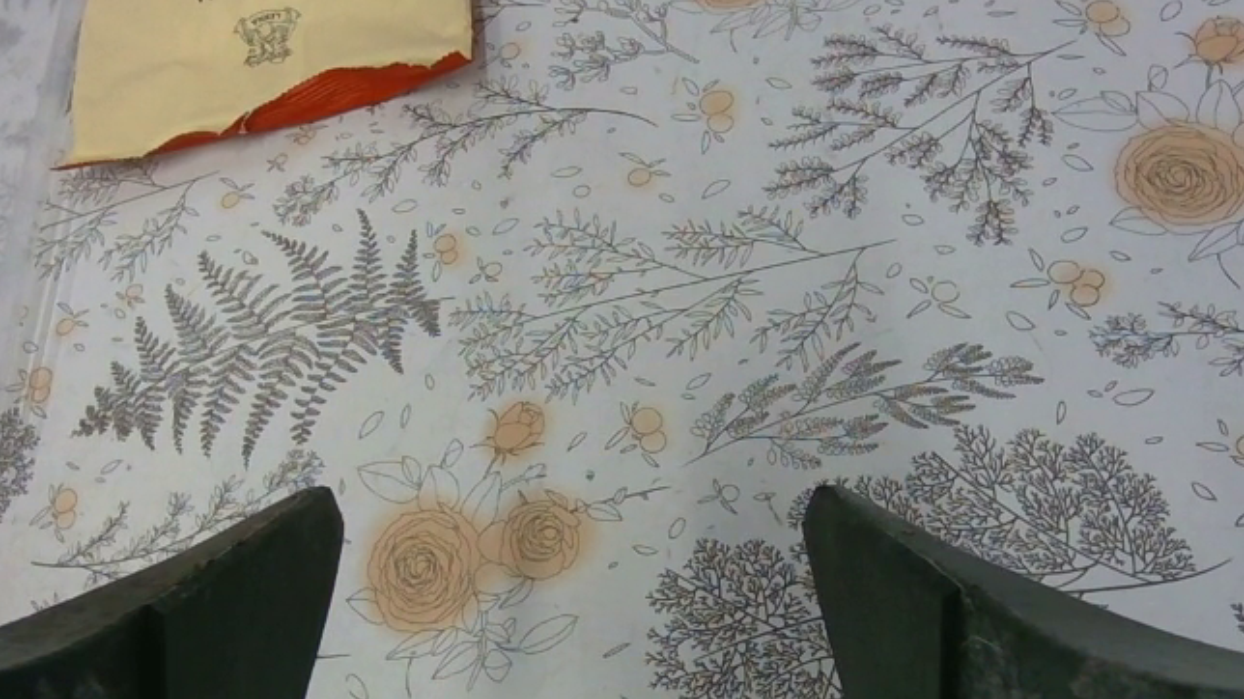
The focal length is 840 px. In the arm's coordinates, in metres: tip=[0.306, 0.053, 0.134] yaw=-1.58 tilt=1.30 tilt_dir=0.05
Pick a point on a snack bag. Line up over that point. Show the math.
Snack bag: at (263, 27)
Going straight down, the gripper lands at: (669, 618)
Error right in the image ≈ -0.163 m
Error up in the image ≈ 0.260 m
Image right, in the arm's axes = (cos(yaw), sin(yaw)) = (cos(-1.58), sin(-1.58)) = (-0.009, -1.000)
Image up, in the arm's axes = (-sin(yaw), cos(yaw)) = (1.000, -0.009)
Move = error right · image right + error up · image up = -0.163 · (-0.009, -1.000) + 0.260 · (1.000, -0.009) = (0.261, 0.161) m
Target = tip + move = (0.306, 0.053) + (0.261, 0.161) = (0.567, 0.214) m
Distance to move = √(0.261² + 0.161²) = 0.307 m
Already lined up (within 0.02 m)? 0.307 ≥ 0.02, so no
